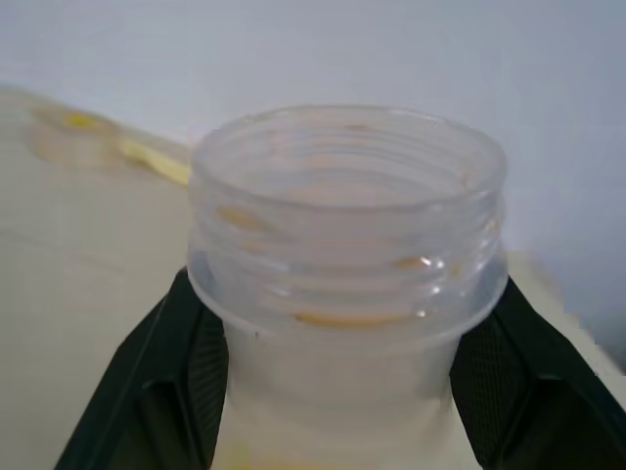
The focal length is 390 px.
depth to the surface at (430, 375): 7.1 cm.
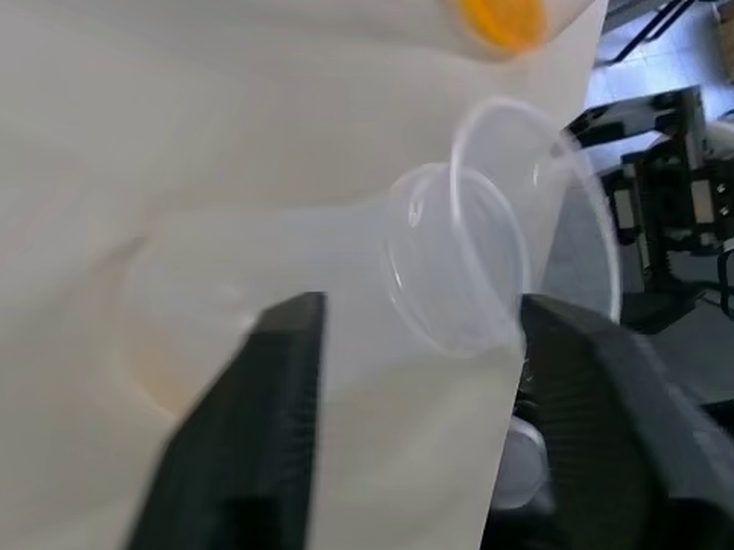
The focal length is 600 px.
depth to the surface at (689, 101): 29.6 cm.
